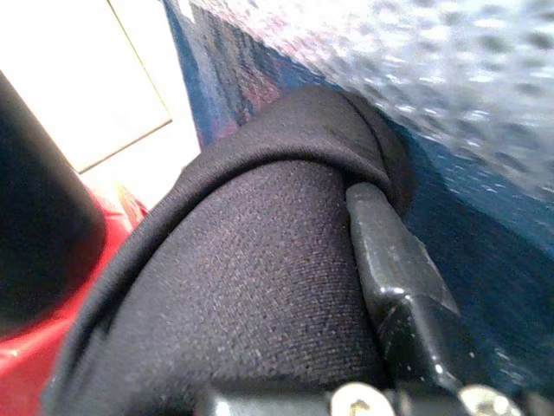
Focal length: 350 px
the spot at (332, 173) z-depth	8 centimetres.
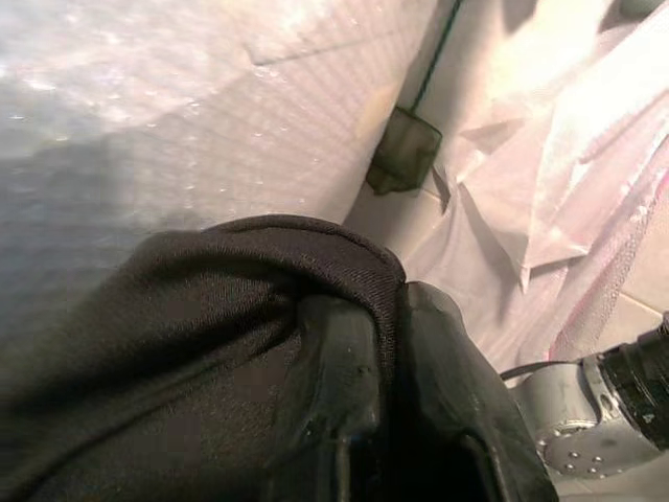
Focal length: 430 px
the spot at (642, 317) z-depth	44 centimetres.
